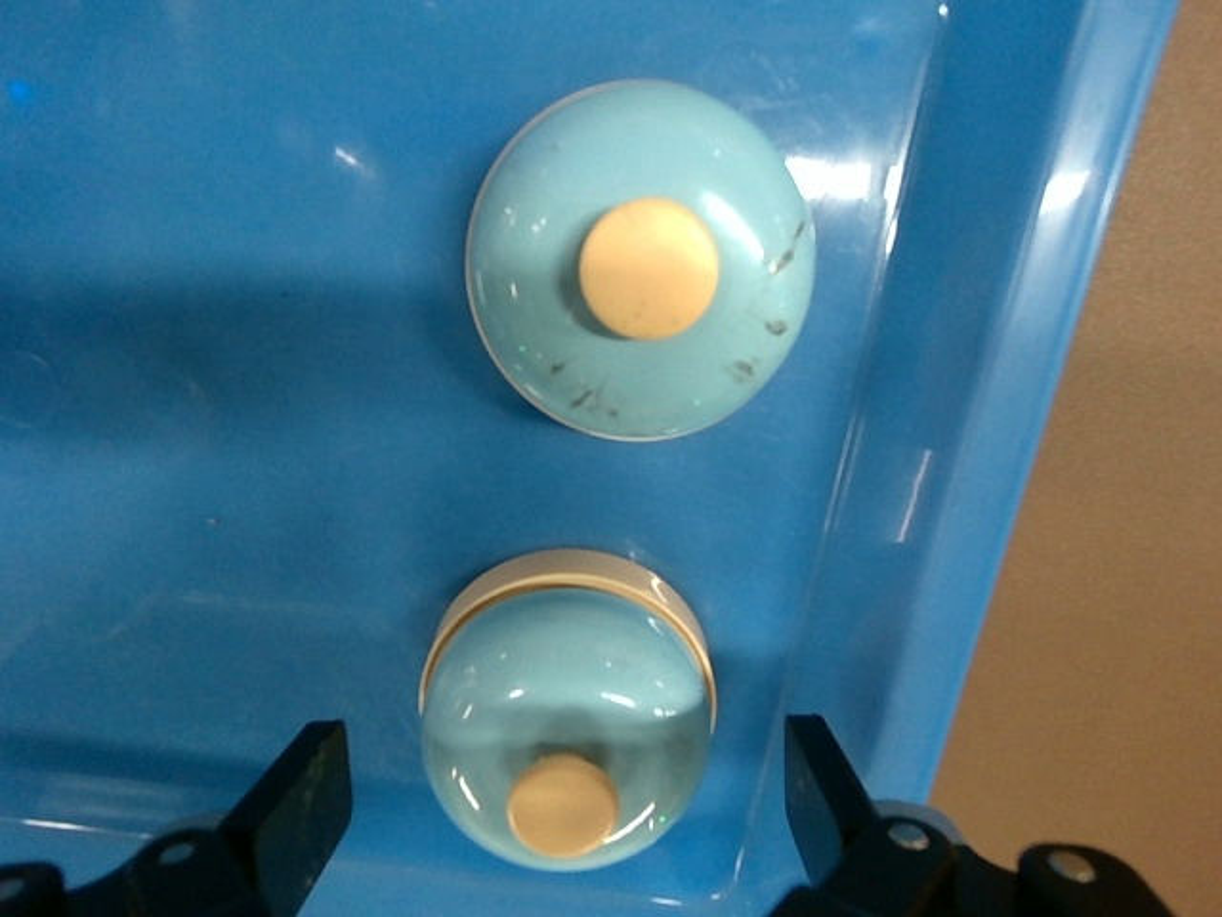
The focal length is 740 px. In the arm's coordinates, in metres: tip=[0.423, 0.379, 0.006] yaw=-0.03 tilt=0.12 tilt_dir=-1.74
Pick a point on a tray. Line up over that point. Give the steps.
Tray: pixel (270, 449)
Where the gripper would land: (566, 730)
Offset right in the image ≈ -0.062 m
Offset up in the image ≈ 0.063 m
Image right, in the arm's axes = (cos(yaw), sin(yaw)) = (cos(-0.03), sin(-0.03)) = (1.000, -0.030)
Image up, in the arm's axes = (-sin(yaw), cos(yaw)) = (0.030, 1.000)
Move = offset right × image right + offset up × image up = -0.062 × (1.000, -0.030) + 0.063 × (0.030, 1.000) = (-0.060, 0.065) m
Target = tip + move = (0.423, 0.379) + (-0.060, 0.065) = (0.363, 0.444) m
Length of the move = √((-0.060)² + 0.065²) = 0.088 m
Lined up to begin with (within 0.02 m)? 0.088 ≥ 0.02, so no
